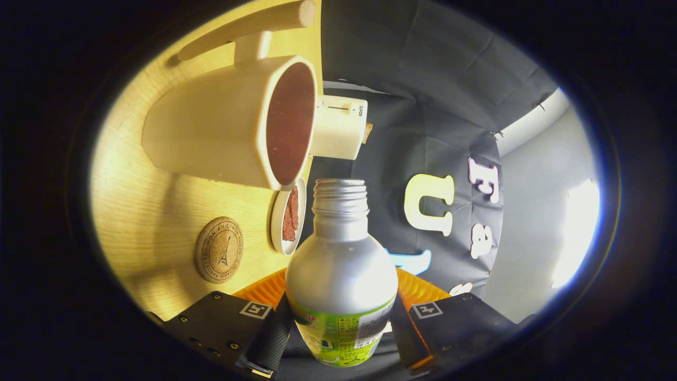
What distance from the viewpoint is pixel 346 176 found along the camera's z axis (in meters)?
0.707

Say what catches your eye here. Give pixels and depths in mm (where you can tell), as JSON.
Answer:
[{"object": "cup", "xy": [232, 121]}, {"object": "coaster", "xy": [219, 250], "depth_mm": 145}, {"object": "bottle", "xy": [341, 274], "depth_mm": 74}]

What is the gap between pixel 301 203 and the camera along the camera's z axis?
45.3cm

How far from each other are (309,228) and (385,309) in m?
0.614

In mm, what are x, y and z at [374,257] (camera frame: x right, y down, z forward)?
(17, 36, 84)

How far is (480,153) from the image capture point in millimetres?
823

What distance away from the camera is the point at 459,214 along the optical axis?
0.752 m

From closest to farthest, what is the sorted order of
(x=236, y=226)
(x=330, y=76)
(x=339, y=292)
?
(x=339, y=292)
(x=236, y=226)
(x=330, y=76)

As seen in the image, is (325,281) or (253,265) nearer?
(325,281)

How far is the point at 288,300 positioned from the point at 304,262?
0.037 m

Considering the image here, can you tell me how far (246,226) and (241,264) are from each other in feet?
0.218

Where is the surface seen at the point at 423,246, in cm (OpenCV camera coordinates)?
(37.7, 25.9, 71.0)

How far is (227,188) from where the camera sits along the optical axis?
0.556 ft

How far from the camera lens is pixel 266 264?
0.293 meters

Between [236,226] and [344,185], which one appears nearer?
[344,185]

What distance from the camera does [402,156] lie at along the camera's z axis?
746 millimetres

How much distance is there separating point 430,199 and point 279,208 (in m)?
0.683

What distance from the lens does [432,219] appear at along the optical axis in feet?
2.389
